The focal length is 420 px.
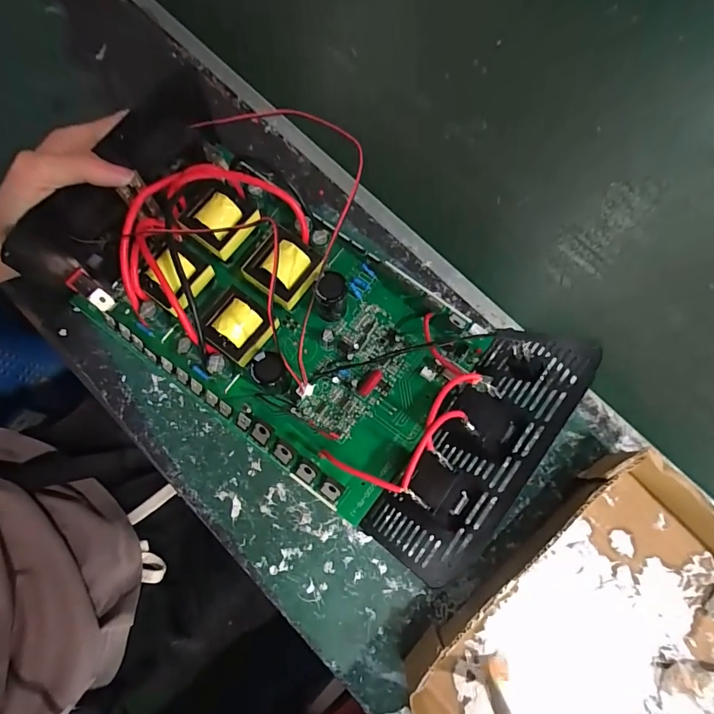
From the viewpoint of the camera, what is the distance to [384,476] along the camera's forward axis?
30.8 cm

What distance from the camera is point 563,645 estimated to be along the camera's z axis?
0.932 ft

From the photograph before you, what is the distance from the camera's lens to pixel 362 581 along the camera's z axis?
0.951 ft

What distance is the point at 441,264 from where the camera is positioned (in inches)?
14.63

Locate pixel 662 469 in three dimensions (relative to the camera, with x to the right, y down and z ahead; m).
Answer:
(0.204, 0.078, 0.289)

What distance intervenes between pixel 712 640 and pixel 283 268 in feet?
1.309

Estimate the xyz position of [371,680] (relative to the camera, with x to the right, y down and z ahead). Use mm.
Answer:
(10, 226, 272)

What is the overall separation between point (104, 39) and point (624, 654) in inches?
26.86

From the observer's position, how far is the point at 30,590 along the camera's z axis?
32.7cm

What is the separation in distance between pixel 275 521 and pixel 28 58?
1.641ft

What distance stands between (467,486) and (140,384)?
0.257 metres

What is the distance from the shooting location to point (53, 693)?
0.304 meters

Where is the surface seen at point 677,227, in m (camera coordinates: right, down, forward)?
(0.630, -0.250, 0.903)

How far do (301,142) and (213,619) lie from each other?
20.26 inches

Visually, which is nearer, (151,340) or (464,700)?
(464,700)

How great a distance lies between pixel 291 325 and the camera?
33.6cm

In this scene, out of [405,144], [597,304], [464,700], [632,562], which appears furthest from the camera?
[597,304]

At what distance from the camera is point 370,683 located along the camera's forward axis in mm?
271

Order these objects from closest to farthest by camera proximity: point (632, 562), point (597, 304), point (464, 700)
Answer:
point (464, 700) → point (632, 562) → point (597, 304)

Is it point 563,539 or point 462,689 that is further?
point 563,539

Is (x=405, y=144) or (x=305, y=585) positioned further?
(x=405, y=144)

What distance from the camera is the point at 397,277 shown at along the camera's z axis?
0.350 metres

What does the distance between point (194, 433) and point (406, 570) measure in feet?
0.624
